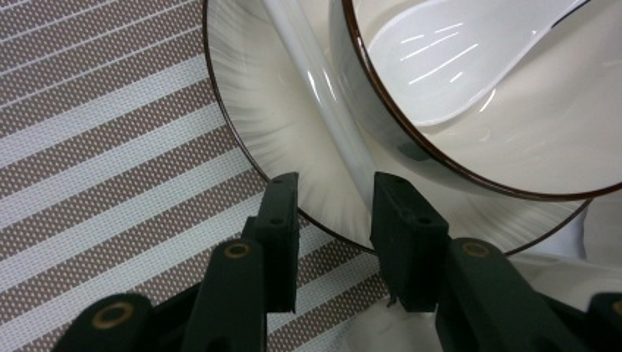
Operator: distance from the surface at (211,37) to the surface at (449,319)?
Robot: About 0.112 m.
Operator: distance from the surface at (615,207) to the surface at (346,248)?
Robot: About 0.128 m.
Operator: distance from the surface at (426,107) to the surface at (363,211)?
Robot: About 0.047 m.
Operator: How far away does the surface at (615,207) sit from the point where this was shot?
Robot: It's 0.148 m away.
Operator: What is the depth value of the surface at (211,37)?
Robot: About 0.112 m from the camera.
Operator: How far away from the viewer does the surface at (426,107) sit?
Robot: About 0.117 m.
